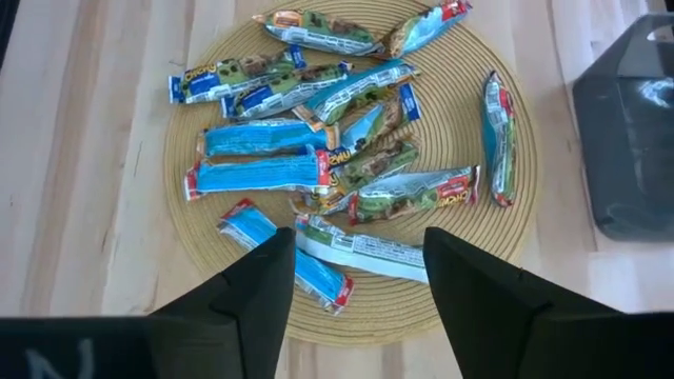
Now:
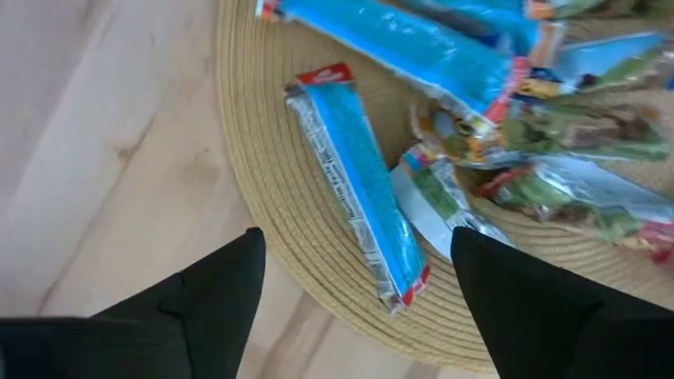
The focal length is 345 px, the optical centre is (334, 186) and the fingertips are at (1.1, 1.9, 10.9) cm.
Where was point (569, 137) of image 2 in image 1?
[369, 171]
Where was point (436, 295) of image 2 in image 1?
[367, 294]
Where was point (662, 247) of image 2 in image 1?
[464, 194]
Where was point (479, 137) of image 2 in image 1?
[325, 195]
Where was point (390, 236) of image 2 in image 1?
[307, 270]
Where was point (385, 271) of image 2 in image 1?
[317, 291]
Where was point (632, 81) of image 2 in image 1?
[383, 130]
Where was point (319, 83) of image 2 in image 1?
[234, 214]
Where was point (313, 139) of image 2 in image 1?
[243, 243]
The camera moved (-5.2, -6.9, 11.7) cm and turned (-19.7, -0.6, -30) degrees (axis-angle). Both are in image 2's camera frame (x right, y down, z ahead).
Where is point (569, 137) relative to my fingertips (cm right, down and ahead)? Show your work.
Same point in image 1: (369, 171)
Lens distortion: small
Corrected for the turn = (369, 171) rotated by (19.7, 0.6, 30) degrees = (410, 74)
Parallax in x = 410 - 569 = -159 px
Pixels from centre = 410 - 334 = 76 px
Depth = (focal length * move right - pixels from centre * move ahead) / parallax = (345 * (-5.2) - 76 * 11.7) / (-159) = (-1794 - 889.2) / (-159) = -2683.2 / (-159) = 16.9 cm
Right of the camera = (x - centre x) * depth / focal length = (569 - 334) * 16.9 / 345 = 11.5 cm
Down from the camera = (y - centre y) * depth / focal length = (137 - 186) * 16.9 / 345 = -2.4 cm
From the fingertips = (right, down, depth) - fingertips = (11.5, -2.4, 16.9) - (1.1, 1.9, 10.9) = (10.4, -4.3, 6.0) cm
Would the fingertips close on that exact spot? no
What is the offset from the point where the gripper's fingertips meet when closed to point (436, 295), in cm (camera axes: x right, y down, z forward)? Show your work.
Same point in image 1: (367, 294)
Lens distortion: small
Corrected for the turn = (367, 294) rotated by (19.7, 0.6, 30) degrees = (343, 180)
Parallax in y = 180 - 295 = -115 px
Pixels from centre = 180 - 186 = -6 px
Depth = (focal length * move down - pixels from centre * move ahead) / parallax = (345 * (-6.9) - (-6) * 11.7) / (-115) = (-2380.5 - (-70.2)) / (-115) = -2310.3 / (-115) = 20.1 cm
Right of the camera = (x - centre x) * depth / focal length = (436 - 334) * 20.1 / 345 = 5.9 cm
Down from the camera = (y - centre y) * depth / focal length = (295 - 186) * 20.1 / 345 = 6.4 cm
From the fingertips = (right, down, depth) - fingertips = (5.9, 6.4, 20.1) - (1.1, 1.9, 10.9) = (4.8, 4.5, 9.2) cm
Would the fingertips close on that exact spot? no
